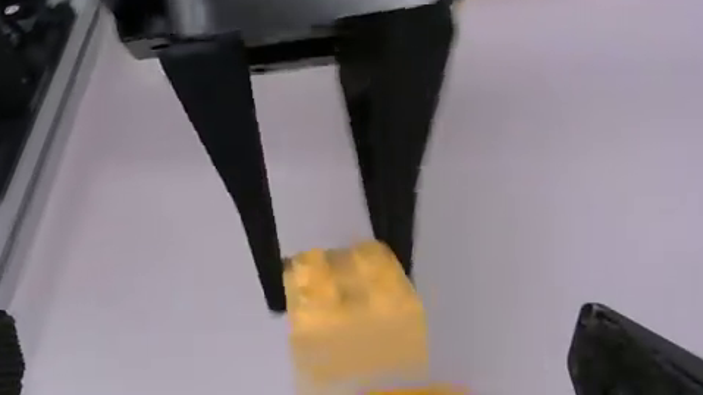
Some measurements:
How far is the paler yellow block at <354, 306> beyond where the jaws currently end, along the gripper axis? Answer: Approximately 35 mm.
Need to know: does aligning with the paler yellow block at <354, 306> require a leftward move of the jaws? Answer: Nope.
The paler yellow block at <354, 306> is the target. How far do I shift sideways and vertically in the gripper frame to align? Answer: Right: 15 mm; down: 26 mm.
